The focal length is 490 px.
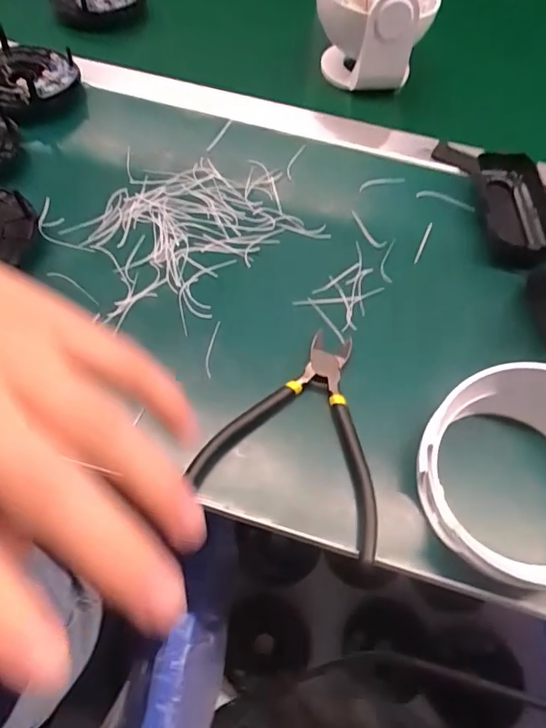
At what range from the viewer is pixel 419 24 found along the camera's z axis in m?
0.454

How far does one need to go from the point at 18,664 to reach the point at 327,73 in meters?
0.604

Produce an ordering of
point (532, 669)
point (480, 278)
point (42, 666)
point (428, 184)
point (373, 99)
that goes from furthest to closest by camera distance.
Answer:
1. point (532, 669)
2. point (373, 99)
3. point (428, 184)
4. point (480, 278)
5. point (42, 666)

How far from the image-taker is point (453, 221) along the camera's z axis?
0.401 metres

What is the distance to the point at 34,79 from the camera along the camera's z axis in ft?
1.473

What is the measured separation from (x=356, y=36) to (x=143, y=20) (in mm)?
242

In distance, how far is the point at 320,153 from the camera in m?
0.453

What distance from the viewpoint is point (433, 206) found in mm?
418

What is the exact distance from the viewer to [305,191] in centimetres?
44.0

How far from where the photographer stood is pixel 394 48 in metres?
0.481

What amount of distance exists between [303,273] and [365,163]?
146 mm

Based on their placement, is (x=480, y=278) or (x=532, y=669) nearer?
(x=480, y=278)

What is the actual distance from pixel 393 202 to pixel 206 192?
16.0 cm

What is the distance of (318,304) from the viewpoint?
0.368 meters

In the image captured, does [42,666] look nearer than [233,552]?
Yes

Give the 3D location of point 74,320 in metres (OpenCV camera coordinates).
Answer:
(-0.063, -0.014, 0.158)

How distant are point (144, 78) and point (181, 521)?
522mm

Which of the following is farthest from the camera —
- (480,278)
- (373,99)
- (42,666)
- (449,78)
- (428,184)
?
(449,78)

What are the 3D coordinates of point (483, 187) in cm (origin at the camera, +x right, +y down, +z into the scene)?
(18.4, -15.4, 42.8)

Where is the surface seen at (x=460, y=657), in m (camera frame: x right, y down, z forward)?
(0.217, 0.339, 0.564)

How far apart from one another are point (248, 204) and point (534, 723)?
612 millimetres

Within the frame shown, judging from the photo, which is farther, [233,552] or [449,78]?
[449,78]

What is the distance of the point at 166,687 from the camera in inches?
15.23
